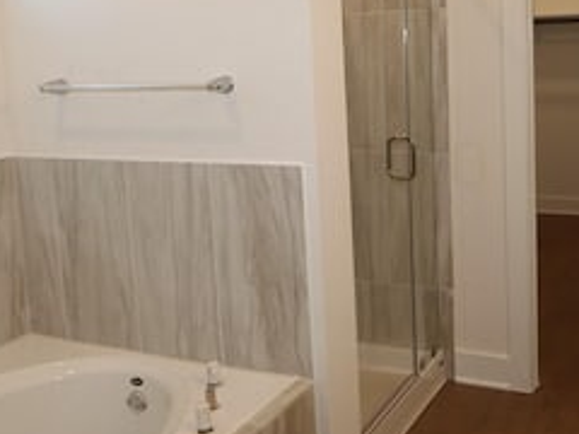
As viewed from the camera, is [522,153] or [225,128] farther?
[522,153]

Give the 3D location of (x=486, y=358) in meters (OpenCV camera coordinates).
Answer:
(0.86, 0.60, 2.97)

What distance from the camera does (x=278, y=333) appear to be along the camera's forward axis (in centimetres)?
208

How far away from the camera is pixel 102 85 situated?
7.28ft

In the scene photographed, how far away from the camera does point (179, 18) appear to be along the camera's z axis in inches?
79.7

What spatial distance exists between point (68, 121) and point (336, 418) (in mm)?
1245

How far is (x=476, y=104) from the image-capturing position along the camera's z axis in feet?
8.98

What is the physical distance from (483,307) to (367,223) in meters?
0.62

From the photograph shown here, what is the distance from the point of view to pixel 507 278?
2.82 meters

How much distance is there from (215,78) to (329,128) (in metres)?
0.35

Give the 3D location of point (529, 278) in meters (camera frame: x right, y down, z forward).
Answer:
(1.00, 0.26, 2.79)

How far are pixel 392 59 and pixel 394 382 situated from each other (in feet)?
4.37

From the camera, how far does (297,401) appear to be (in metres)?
1.97

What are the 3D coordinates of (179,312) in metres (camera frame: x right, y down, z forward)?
(-0.31, 0.28, 2.24)

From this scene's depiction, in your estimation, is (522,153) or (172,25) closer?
(172,25)

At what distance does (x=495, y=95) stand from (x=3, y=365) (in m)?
1.95

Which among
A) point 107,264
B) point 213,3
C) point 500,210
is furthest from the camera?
point 500,210

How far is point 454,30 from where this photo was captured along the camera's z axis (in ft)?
8.90

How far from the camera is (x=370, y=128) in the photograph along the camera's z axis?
9.49 feet

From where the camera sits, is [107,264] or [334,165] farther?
[107,264]

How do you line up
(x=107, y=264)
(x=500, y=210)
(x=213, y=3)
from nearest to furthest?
1. (x=213, y=3)
2. (x=107, y=264)
3. (x=500, y=210)

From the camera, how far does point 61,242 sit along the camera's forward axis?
8.00 ft

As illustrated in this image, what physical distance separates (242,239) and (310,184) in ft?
0.92
